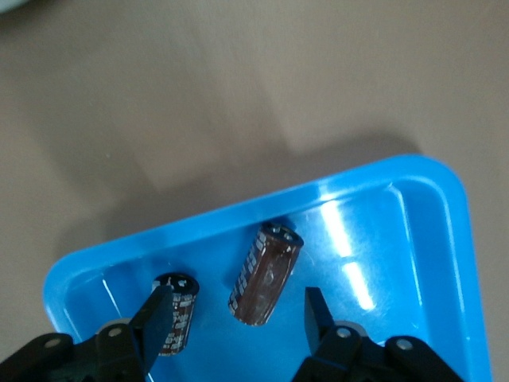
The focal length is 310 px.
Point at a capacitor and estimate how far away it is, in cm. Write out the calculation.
Position in the image: (267, 267)
Edges: (242, 322), (285, 227)
Apparent span = sqrt((285 - 242)^2 + (322 - 227)^2) = 104 px
True span ≈ 6.6 cm
Distance = focal length * true span / apparent span = 310 * 6.6 / 104 = 19.7 cm
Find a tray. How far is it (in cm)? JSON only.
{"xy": [382, 226], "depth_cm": 20.8}
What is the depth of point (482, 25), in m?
0.179
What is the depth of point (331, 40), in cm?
18.1
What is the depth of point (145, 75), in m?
0.186
